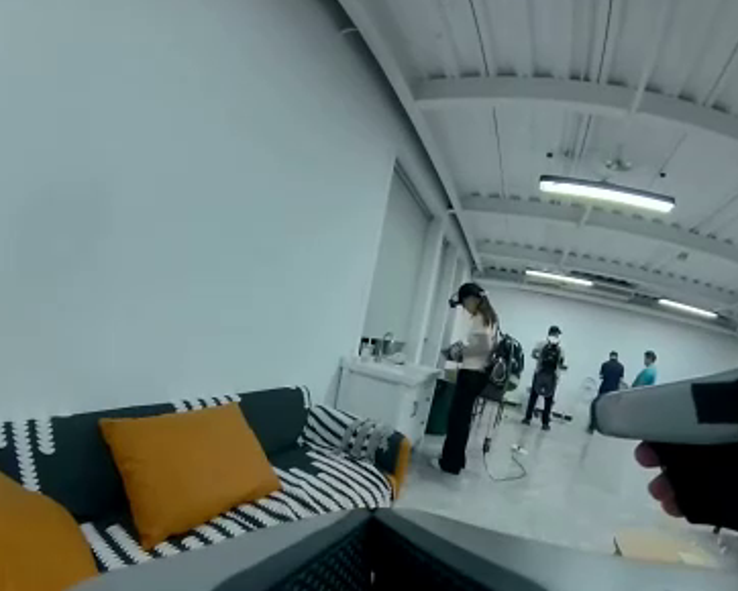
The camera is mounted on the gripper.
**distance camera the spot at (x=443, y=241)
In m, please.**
4.22m

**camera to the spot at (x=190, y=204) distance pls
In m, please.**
1.10m

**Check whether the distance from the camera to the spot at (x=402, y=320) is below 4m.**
Yes

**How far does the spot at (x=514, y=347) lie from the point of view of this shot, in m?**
2.40m

